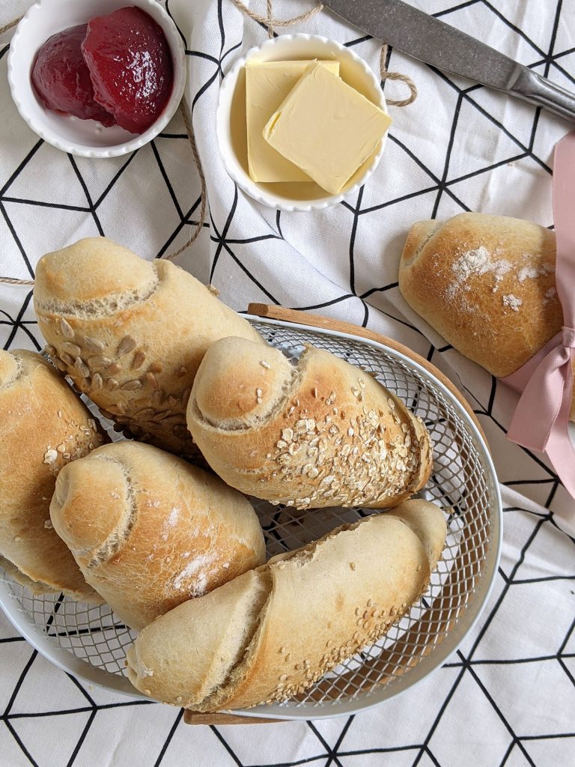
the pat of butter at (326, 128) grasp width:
1.9 in
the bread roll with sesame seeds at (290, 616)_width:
2.1 in
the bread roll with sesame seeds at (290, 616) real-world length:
5.7 in
